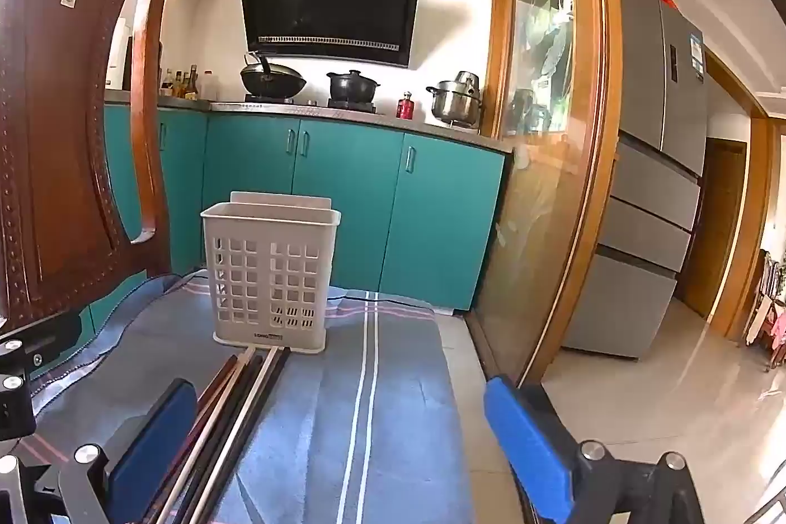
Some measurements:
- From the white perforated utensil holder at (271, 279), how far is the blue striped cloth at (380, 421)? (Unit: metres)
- The estimated distance from the blue striped cloth at (380, 421) to the white perforated utensil holder at (271, 279) is 0.180 meters.
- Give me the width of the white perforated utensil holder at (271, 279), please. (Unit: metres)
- To fit around the white perforated utensil holder at (271, 279), the fingers should spread 0.133 meters.
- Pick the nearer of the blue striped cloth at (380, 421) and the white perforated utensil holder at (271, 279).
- In the depth comparison of the blue striped cloth at (380, 421) and the white perforated utensil holder at (271, 279), the closer one is the blue striped cloth.
